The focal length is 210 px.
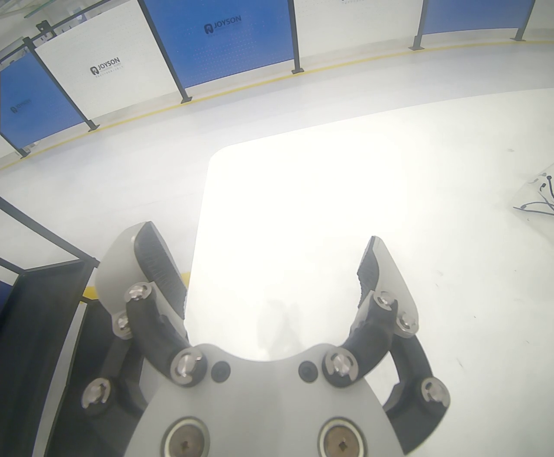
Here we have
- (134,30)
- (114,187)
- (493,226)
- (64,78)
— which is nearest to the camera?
(493,226)

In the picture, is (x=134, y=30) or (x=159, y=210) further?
(x=134, y=30)

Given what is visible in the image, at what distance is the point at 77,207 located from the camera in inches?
69.38

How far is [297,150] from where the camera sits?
16.05 inches

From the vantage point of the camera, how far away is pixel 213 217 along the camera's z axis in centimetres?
34.9

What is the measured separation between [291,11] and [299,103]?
1.07 meters

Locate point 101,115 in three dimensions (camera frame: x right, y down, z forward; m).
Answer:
(-2.378, -1.599, 2.773)

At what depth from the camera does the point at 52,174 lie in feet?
7.64

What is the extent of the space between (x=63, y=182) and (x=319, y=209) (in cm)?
295.9

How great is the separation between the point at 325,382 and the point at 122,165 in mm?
2544

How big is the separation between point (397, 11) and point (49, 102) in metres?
4.53

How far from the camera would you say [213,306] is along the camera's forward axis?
0.26 metres

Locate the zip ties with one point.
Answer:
(539, 204)

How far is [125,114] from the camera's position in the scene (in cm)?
280.2

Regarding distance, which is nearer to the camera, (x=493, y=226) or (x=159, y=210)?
(x=493, y=226)

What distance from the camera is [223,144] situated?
1.85 meters

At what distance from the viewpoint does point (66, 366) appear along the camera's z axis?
102.6 cm

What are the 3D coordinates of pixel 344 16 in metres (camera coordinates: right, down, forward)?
(0.831, -2.348, 2.121)
